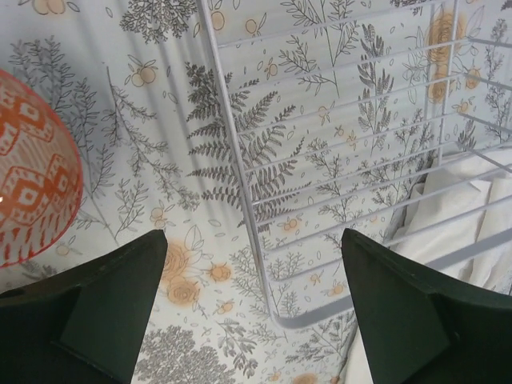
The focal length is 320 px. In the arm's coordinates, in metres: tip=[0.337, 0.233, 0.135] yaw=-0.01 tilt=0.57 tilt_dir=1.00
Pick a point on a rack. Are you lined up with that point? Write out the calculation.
Rack: pixel (299, 200)
Spot straight below the gripper: (207, 165)
Gap right in the picture ≈ 0.084 m
Gap up in the picture ≈ -0.042 m
Picture right, in the arm's axes = (cos(yaw), sin(yaw)) = (cos(-0.01), sin(-0.01)) = (1.000, -0.010)
Picture up, in the arm's axes = (-sin(yaw), cos(yaw)) = (0.010, 1.000)
Move = gap right × picture right + gap up × picture up = 0.084 × (1.000, -0.010) + (-0.042) × (0.010, 1.000) = (0.084, -0.043) m
New position = tip + move = (0.337, 0.233) + (0.084, -0.043) = (0.421, 0.190) m
Distance to move = √(0.084² + (-0.043)²) = 0.094 m
Lined up (within 0.02 m)? 0.094 ≥ 0.02, so no
